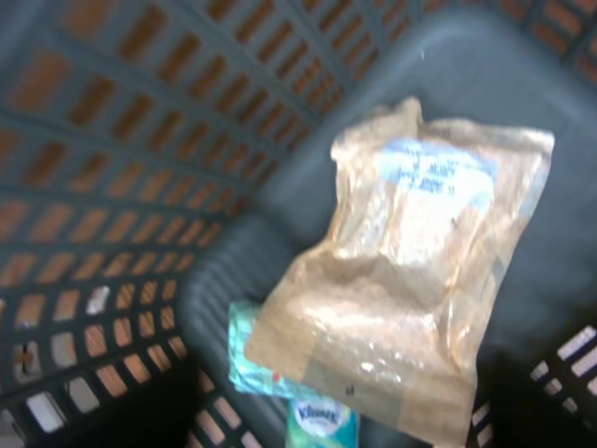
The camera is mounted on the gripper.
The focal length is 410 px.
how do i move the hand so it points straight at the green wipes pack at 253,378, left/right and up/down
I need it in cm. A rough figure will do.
5 to the left and 17 down
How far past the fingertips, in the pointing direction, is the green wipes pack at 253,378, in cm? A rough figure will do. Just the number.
16
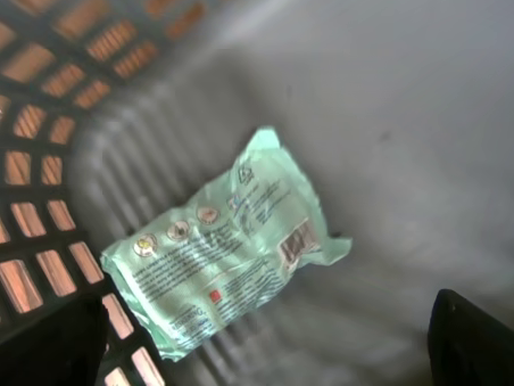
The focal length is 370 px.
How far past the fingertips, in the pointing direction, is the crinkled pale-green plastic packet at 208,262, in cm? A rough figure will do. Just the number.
9
